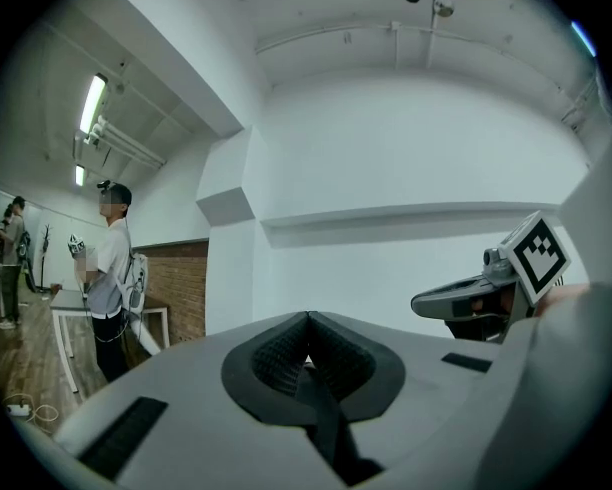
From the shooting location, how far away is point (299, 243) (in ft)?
3.227

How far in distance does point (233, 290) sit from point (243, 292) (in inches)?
3.32

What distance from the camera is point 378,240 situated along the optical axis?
83.2 centimetres

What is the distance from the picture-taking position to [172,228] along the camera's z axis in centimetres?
133.8

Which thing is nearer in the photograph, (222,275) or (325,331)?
(325,331)

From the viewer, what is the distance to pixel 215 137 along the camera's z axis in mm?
1445

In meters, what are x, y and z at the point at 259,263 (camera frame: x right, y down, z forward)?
(-0.283, 0.114, 0.902)

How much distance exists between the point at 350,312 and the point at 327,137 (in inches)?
44.42

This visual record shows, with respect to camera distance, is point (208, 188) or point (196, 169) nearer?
point (208, 188)

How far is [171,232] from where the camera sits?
4.370 ft

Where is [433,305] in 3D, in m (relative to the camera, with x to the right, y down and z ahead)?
(0.150, 0.073, 0.142)

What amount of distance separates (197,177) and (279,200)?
1.204 meters

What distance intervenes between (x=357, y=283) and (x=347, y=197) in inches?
19.20

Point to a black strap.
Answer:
(320, 404)

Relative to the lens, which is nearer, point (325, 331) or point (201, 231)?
point (325, 331)

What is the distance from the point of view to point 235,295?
86.7 centimetres

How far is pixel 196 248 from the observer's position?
1.349 metres

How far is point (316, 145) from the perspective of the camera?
0.902 m
